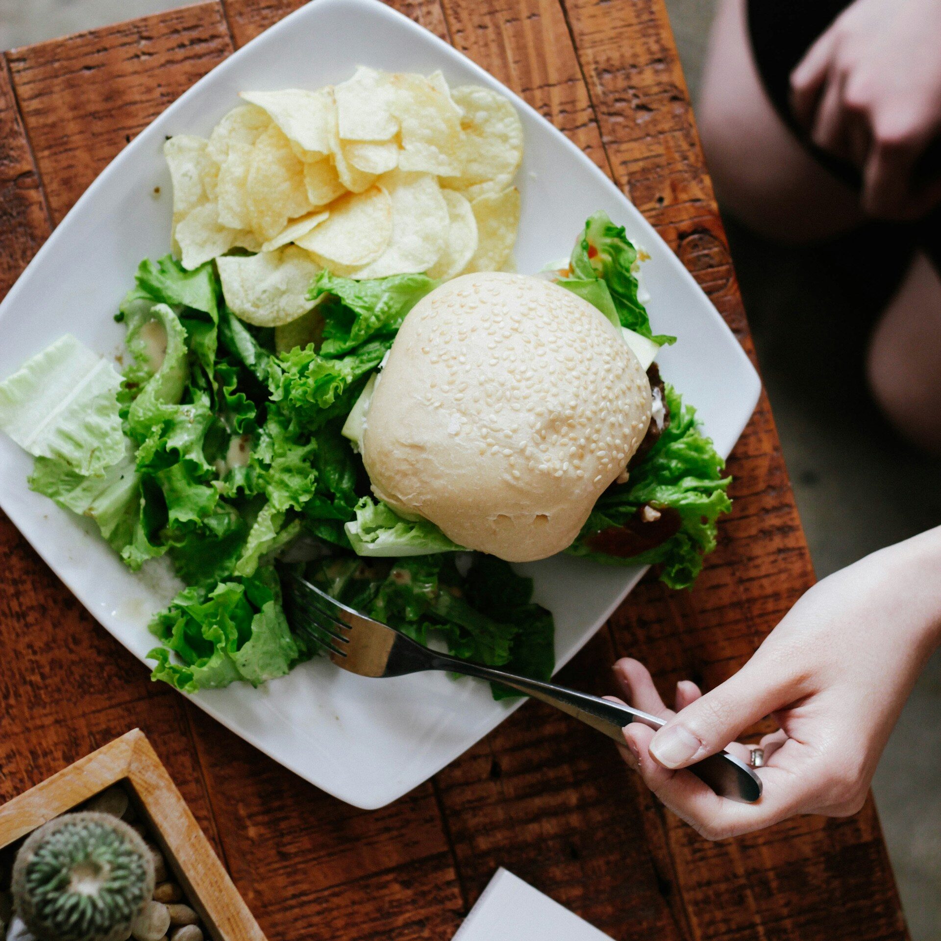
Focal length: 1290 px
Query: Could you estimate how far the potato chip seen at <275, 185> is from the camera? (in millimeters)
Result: 488 mm
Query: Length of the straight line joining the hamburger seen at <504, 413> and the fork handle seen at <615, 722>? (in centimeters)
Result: 12.4 cm
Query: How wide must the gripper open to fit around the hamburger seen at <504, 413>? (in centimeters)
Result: 9.8 cm
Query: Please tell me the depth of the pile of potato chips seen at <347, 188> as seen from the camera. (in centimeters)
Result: 49.6 cm
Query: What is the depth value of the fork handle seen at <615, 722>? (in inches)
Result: 18.9 in
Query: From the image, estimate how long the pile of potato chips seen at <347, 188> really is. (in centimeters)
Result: 13.5 cm
